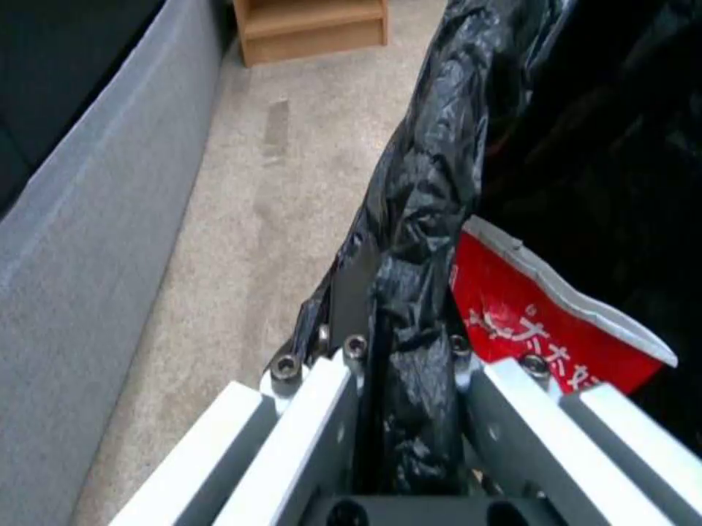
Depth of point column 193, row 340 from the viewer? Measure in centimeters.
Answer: 45.7cm.
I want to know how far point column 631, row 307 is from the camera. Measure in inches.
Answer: 8.7in.
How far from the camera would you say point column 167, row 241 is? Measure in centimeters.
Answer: 54.1cm.
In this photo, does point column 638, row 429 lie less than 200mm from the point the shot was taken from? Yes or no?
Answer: Yes.
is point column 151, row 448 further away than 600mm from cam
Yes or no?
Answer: No.
